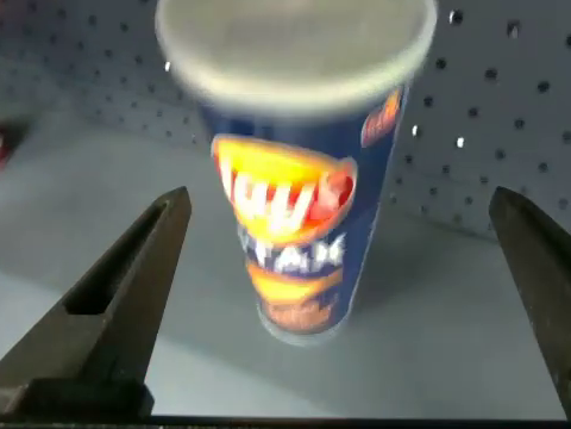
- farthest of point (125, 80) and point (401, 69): Point (125, 80).
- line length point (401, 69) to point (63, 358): 3 inches.
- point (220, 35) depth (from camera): 4 inches.
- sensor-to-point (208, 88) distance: 3 inches.
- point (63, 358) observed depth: 3 inches.
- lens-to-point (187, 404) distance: 9 inches.
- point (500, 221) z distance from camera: 5 inches.
